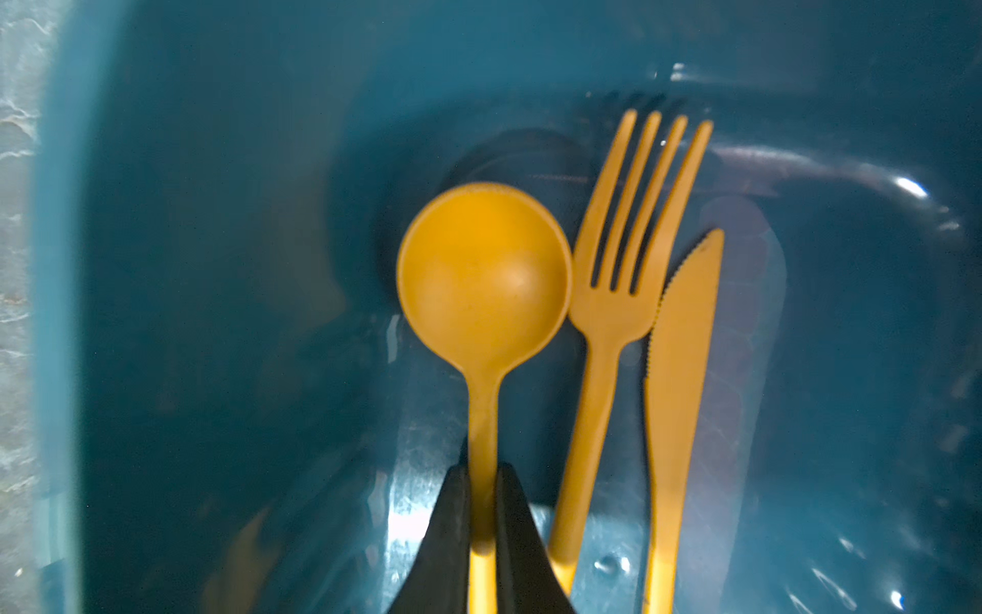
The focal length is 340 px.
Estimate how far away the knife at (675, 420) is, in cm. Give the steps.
Real span ≈ 1.3 cm
Edge pixels: (645, 416), (696, 423)
Span in the image = √((696 - 645)² + (423 - 416)²) = 51 px
Depth = focal length · real span / span in the image = 340 · 1.3 / 51 = 8.7 cm
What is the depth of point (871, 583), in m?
0.085
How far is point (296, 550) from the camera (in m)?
0.073
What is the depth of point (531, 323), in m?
0.081
